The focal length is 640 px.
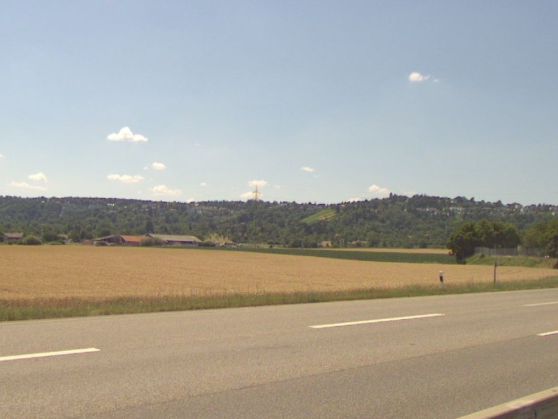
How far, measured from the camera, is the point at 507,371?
29.9ft

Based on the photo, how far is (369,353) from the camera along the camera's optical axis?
1042 centimetres

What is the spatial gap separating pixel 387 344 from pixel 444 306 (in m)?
9.86

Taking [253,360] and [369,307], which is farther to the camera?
[369,307]

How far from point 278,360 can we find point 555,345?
18.2 feet

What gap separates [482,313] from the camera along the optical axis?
18.9m

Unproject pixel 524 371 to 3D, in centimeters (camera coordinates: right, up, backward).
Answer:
(328, -213, -920)

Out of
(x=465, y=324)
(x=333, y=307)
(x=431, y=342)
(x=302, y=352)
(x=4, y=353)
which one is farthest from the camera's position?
(x=333, y=307)

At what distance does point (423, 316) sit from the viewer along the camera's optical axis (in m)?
17.6

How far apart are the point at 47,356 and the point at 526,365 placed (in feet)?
22.9

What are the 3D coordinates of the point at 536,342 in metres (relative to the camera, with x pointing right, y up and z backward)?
(4.61, -2.36, -12.43)

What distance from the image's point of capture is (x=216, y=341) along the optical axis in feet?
37.3

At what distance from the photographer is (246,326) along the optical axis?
14052 mm

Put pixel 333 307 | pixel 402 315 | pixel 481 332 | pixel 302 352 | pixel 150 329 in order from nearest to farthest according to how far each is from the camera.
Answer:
pixel 302 352 → pixel 150 329 → pixel 481 332 → pixel 402 315 → pixel 333 307

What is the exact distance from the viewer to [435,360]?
32.7ft

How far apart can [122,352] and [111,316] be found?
18.7ft

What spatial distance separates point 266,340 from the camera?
38.6 feet

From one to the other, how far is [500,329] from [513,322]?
85.9 inches

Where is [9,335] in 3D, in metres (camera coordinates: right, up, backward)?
(-5.09, -2.28, -11.38)

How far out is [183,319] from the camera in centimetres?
1527

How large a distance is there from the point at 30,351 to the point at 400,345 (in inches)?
249

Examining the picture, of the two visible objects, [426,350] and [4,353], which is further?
[426,350]

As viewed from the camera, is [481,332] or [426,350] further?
[481,332]
